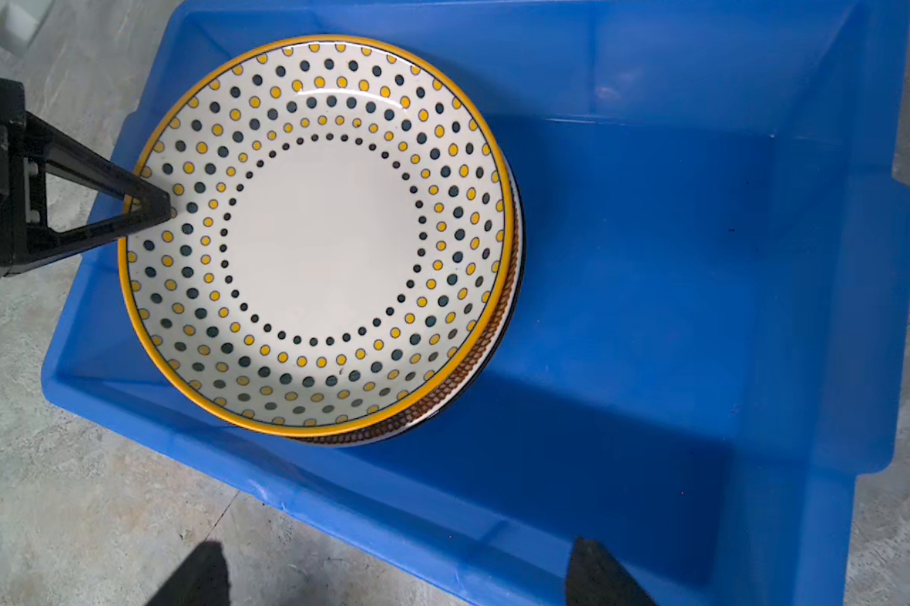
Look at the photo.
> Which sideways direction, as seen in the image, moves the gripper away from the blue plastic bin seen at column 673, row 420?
Left.
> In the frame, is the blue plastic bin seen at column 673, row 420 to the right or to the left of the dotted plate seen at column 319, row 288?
Right.
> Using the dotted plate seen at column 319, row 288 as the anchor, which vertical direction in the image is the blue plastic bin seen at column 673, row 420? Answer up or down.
Down.
